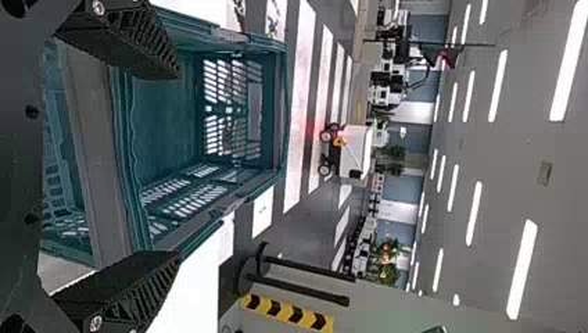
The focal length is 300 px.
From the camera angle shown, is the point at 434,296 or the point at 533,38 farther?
the point at 434,296

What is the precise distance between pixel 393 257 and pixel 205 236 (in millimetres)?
10784

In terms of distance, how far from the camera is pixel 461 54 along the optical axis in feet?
29.75

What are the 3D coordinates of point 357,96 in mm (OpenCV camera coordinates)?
(1431, -1565, 6847)

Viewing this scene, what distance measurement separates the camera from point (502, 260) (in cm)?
411.2

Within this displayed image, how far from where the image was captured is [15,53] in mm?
111

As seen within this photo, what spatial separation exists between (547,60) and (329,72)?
270.0cm

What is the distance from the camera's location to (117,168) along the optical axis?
0.642 feet

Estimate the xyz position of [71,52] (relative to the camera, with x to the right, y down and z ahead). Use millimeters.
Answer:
(-131, -66, 175)

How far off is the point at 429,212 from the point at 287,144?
38.771ft

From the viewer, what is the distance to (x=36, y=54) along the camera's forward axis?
118mm

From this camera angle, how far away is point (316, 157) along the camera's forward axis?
4.36 m

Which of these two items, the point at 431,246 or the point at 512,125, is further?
the point at 431,246

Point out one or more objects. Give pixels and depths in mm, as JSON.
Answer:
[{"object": "crate", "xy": [167, 118], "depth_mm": 435}]

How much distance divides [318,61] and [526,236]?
324.7 cm

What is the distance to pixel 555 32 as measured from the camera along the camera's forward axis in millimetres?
3566

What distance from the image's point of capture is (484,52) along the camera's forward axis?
659.1 centimetres

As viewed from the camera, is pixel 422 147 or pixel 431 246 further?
pixel 422 147
